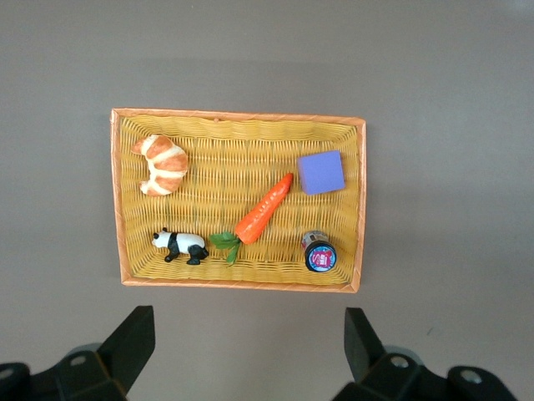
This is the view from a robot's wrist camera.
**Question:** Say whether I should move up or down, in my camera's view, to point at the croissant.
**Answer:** up

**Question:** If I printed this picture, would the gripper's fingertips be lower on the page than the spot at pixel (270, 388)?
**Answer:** no

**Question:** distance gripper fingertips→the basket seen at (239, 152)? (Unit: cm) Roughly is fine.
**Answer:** 43 centimeters

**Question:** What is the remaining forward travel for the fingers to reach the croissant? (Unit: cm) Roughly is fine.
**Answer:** 36 centimeters

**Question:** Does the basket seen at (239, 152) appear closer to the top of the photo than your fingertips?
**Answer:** yes

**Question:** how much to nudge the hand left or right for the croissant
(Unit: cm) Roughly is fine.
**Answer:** left 16 centimeters

